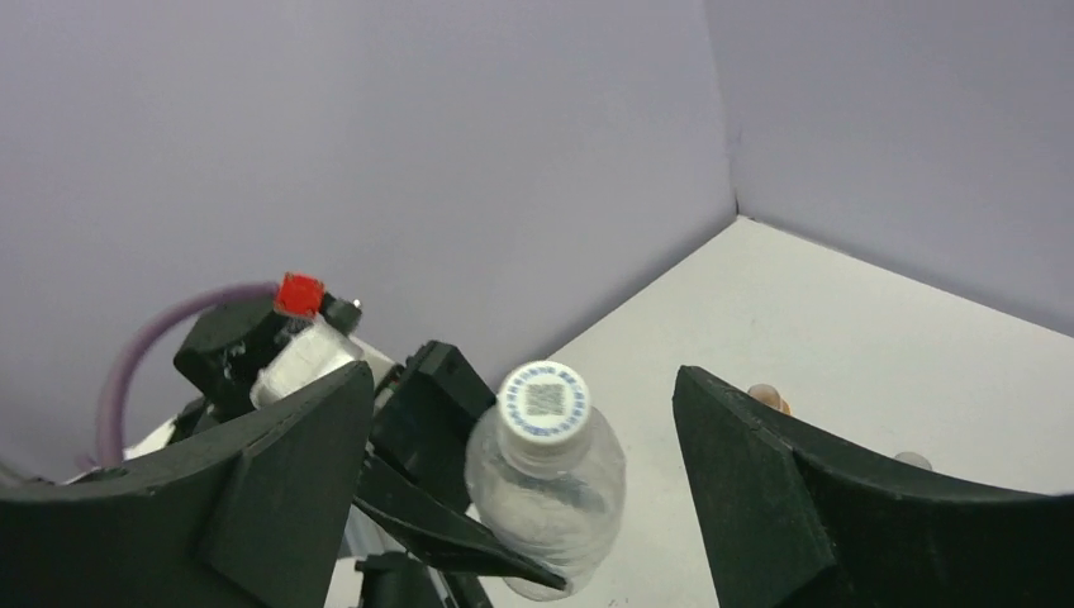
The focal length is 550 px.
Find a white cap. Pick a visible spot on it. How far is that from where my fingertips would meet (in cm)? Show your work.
Where the fingertips would meet: pixel (521, 370), depth ≈ 14.9 cm
White cap: pixel (542, 398), depth ≈ 17.3 cm
Forward = object depth - fingertip depth = 17.3 - 14.9 = 2.4 cm
Right of the fingertips ≈ 0.6 cm
Down from the fingertips ≈ 1.2 cm
Distance = sqrt(forward^2 + right^2 + down^2) = sqrt(2.4^2 + 0.6^2 + 1.2^2) = 2.7 cm
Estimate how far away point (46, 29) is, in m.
0.45
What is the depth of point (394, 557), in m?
0.53
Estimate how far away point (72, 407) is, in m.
0.58
